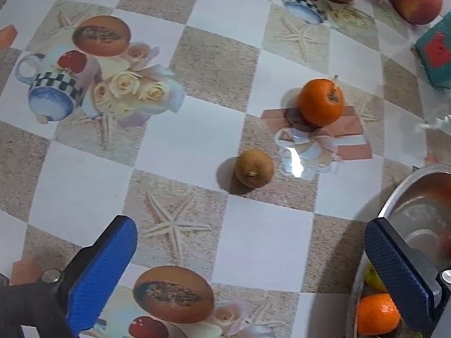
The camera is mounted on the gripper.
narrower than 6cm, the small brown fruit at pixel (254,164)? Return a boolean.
true
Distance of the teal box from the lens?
about 25.8cm
